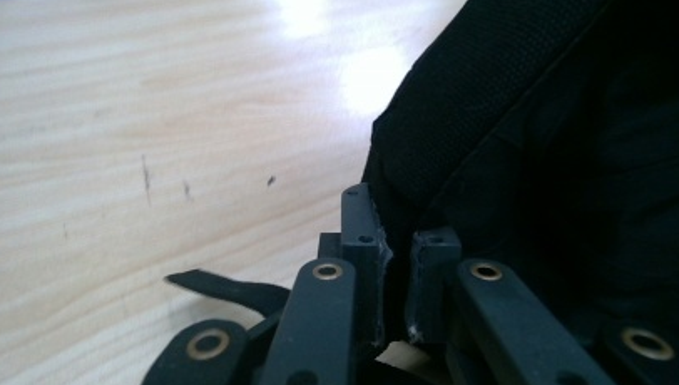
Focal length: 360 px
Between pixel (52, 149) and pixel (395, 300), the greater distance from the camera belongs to pixel (52, 149).
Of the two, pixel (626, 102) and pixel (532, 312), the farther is pixel (626, 102).
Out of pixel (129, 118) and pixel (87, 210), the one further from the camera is pixel (129, 118).
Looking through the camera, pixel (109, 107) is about 25.7 cm away.
